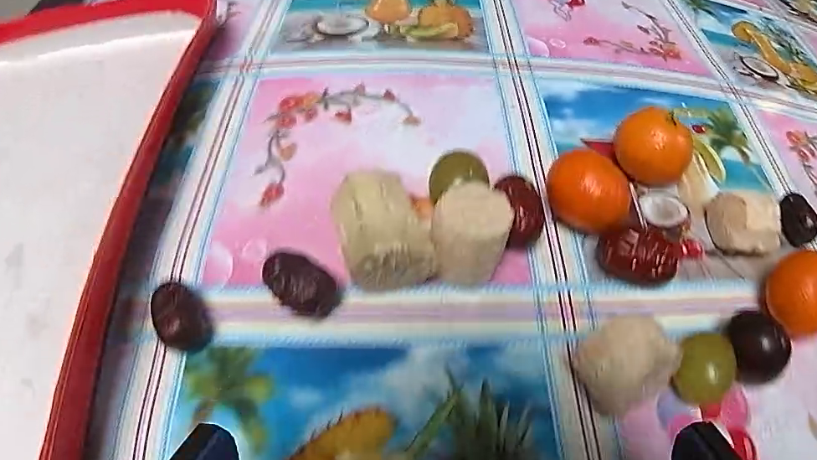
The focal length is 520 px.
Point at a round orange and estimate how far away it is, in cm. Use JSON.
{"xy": [584, 187], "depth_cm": 18.3}
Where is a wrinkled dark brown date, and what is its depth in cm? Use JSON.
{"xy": [295, 277], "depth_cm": 16.3}
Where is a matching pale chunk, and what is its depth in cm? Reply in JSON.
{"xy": [626, 361], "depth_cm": 14.6}
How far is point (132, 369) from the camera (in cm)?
15.3
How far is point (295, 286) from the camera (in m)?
0.162
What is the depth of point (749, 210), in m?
0.189
